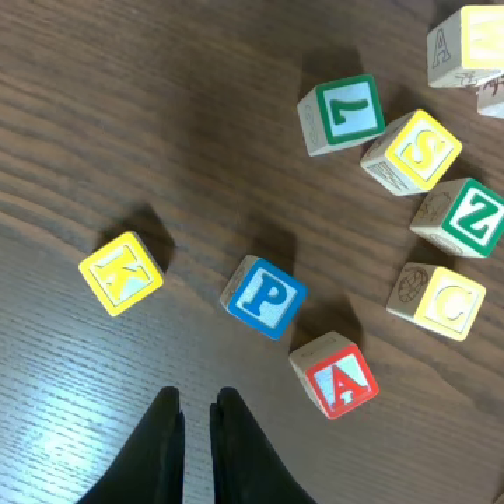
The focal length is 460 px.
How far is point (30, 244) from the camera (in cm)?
24.1
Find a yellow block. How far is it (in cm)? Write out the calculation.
Location: (121, 270)
Edges: (94, 291), (149, 254)
Apparent size = sqrt((149 - 94)^2 + (291 - 254)^2) = 66 px
Real size ≈ 3.1 cm
Depth = focal length * real size / apparent size = 460 * 3.1 / 66 = 21.6 cm
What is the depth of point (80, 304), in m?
0.244
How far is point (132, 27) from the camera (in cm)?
24.0
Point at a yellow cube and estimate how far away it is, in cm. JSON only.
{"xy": [409, 156], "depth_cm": 22.1}
